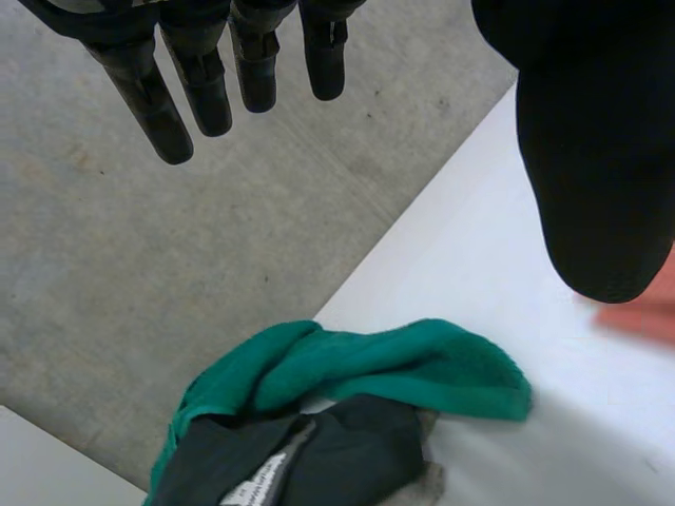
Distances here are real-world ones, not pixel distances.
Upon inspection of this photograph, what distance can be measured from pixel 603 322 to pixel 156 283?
0.557m

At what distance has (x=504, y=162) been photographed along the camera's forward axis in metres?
0.526

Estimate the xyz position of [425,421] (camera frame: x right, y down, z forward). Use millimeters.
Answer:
(63, 120, 301)

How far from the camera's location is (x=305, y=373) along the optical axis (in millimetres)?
412

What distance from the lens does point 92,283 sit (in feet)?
1.909

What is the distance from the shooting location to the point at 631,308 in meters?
0.245

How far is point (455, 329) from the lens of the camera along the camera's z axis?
31.9cm

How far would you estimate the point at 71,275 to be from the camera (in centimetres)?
57.3

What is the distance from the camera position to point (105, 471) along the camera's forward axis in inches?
23.41

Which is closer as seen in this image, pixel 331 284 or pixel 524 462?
pixel 524 462

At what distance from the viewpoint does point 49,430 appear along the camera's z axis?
22.90 inches

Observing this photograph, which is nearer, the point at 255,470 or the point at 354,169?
the point at 255,470

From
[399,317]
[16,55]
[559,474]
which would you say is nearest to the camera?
[559,474]

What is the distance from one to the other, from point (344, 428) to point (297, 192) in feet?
1.377

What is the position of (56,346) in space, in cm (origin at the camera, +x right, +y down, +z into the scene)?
(-39.6, 12.6, 57.6)

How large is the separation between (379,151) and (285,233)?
207 mm

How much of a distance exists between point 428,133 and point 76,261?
58.1 centimetres

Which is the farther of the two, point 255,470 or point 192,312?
point 192,312

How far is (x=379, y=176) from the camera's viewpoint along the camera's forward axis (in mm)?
690

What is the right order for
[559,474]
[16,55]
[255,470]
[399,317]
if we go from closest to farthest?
[559,474], [255,470], [399,317], [16,55]

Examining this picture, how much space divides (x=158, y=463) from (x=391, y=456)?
1.107ft

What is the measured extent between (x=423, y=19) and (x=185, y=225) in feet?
1.691

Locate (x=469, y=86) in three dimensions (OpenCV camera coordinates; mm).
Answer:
(231, -298, 723)
